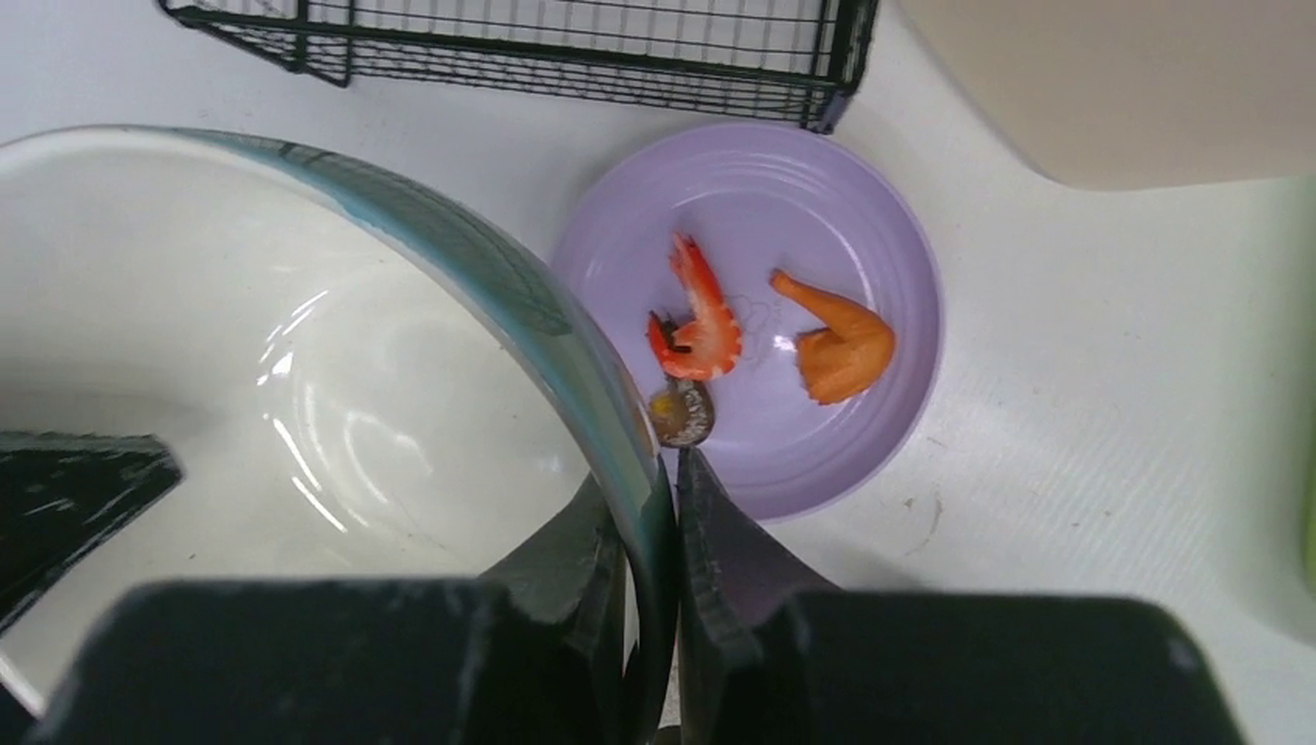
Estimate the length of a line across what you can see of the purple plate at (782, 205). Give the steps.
Actual size ≈ 18.9 cm
Edge pixels: (648, 148), (897, 447)
Size in pixels = √((897 - 648)² + (447 - 148)²) = 389 px
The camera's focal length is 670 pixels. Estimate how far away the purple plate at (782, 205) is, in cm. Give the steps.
Distance = focal length · actual size / size in pixels = 670 · 18.9 / 389 = 32.6 cm
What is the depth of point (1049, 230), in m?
0.326
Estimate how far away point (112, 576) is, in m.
0.153
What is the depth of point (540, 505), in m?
0.168
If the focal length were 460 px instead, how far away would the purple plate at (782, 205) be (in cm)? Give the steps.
Distance = focal length · actual size / size in pixels = 460 · 18.9 / 389 = 22.3 cm
